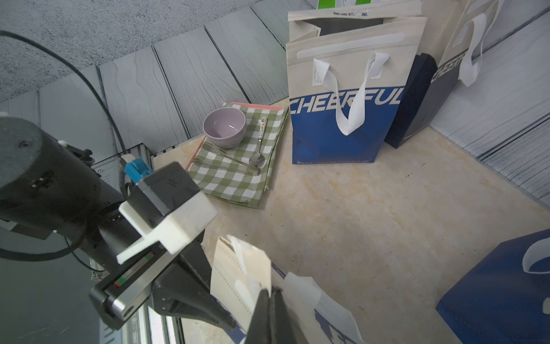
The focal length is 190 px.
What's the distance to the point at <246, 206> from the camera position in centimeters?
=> 42.8
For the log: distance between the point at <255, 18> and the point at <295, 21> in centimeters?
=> 27.9
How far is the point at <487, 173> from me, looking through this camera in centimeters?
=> 40.4
